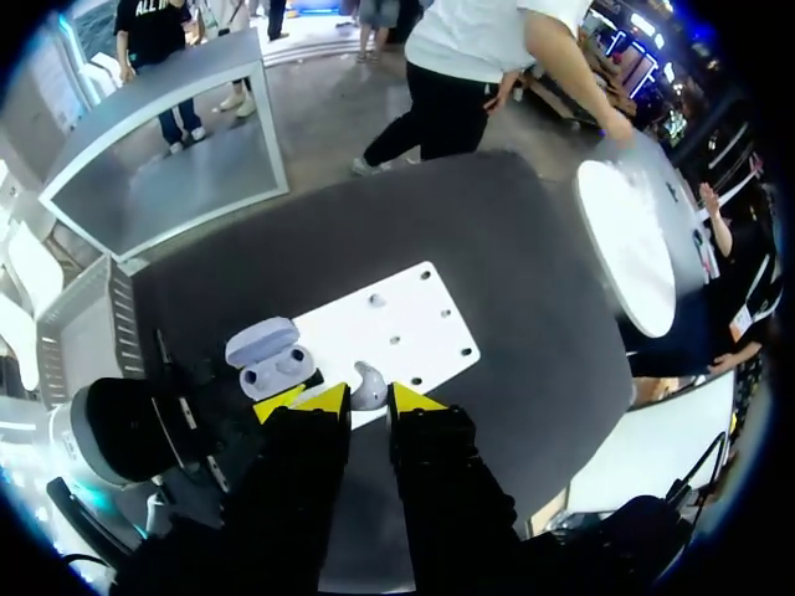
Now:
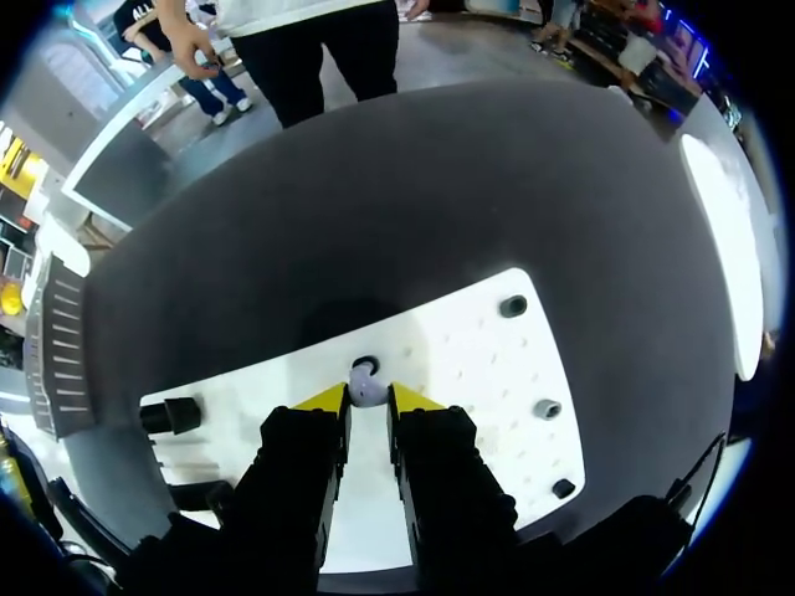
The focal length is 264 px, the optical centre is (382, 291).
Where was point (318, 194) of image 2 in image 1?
[349, 233]
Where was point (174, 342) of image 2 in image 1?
[271, 306]
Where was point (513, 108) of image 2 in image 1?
[437, 185]
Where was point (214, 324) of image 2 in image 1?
[302, 293]
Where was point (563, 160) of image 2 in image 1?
[459, 213]
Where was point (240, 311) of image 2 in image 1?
[318, 285]
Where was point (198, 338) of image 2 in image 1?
[291, 301]
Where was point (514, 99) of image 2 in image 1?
[439, 179]
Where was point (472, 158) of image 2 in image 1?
[415, 217]
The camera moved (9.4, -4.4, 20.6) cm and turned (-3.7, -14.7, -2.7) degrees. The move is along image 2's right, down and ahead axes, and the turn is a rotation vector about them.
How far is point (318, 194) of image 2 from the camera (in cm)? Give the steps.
Same point in image 1: (349, 233)
Lens distortion: small
With the camera's turn undone = (349, 233) rotated by (3.7, 14.7, 2.7) degrees = (420, 215)
Parallax in x = 420 - 318 = 102 px
Pixels from centre = 420 - 382 = 38 px
Depth = (focal length * move right - pixels from centre * move ahead) / parallax = (264 * 9.4 - 38 * 20.6) / 102 = (2481.6 - 782.8) / 102 = 1698.8 / 102 = 16.7 cm
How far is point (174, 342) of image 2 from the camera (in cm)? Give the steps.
Same point in image 1: (271, 306)
Lens distortion: too large to triangulate
Estimated depth: about 14.6 cm
